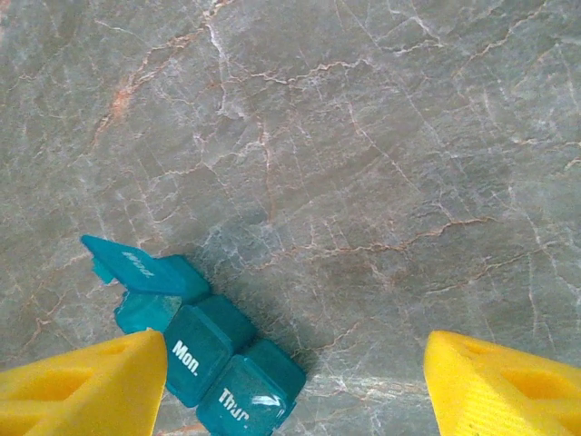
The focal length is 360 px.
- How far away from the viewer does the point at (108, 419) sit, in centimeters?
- around 6.6 cm
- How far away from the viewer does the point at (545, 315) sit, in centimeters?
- around 11.3 cm
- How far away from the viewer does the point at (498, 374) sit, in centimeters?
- around 6.8 cm
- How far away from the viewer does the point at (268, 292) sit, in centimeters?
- around 15.3 cm
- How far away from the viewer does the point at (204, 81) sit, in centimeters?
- around 15.7 cm
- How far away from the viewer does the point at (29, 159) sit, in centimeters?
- around 21.2 cm
